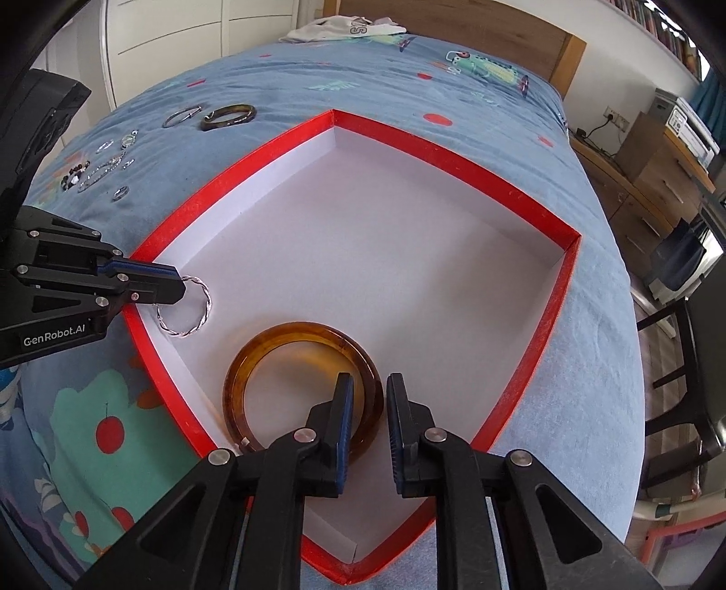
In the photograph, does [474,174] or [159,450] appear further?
[474,174]

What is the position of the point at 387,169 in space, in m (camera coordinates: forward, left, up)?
(0.206, -0.015, 0.113)

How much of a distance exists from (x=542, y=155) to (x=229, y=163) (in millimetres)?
472

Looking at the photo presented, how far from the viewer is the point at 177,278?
5.18 inches

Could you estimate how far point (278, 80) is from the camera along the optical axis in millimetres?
371

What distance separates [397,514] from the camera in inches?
3.86

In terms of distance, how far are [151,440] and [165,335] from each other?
6.1 centimetres

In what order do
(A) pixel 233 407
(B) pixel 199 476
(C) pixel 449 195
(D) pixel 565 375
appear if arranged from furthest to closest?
(C) pixel 449 195, (D) pixel 565 375, (A) pixel 233 407, (B) pixel 199 476

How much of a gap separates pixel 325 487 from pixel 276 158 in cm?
20.2

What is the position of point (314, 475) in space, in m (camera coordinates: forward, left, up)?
(0.062, 0.014, -0.043)

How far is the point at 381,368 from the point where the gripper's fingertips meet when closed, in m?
0.011

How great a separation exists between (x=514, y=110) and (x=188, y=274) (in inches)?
31.66

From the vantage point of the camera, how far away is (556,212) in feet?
0.787

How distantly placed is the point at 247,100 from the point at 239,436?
1.418ft

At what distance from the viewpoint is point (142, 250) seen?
12.7 centimetres

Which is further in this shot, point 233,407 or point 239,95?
point 239,95

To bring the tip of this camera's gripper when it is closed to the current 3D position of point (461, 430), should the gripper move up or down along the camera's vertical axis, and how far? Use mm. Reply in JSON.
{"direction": "down", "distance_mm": 20}

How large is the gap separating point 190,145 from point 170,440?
286 mm

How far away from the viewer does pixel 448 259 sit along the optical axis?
0.172 meters

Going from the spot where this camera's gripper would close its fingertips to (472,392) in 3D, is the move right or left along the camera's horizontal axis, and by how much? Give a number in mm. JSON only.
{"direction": "right", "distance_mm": 51}

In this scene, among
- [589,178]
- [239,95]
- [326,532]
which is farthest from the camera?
[589,178]

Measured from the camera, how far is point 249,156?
0.514 ft

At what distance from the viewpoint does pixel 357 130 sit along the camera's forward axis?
19.1 centimetres

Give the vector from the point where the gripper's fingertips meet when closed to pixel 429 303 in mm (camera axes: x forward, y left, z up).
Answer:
(27, -33, 40)

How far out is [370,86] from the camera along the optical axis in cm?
39.4

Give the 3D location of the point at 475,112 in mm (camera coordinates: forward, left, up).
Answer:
(407, -201, 374)

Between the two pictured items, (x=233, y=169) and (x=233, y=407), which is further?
(x=233, y=169)
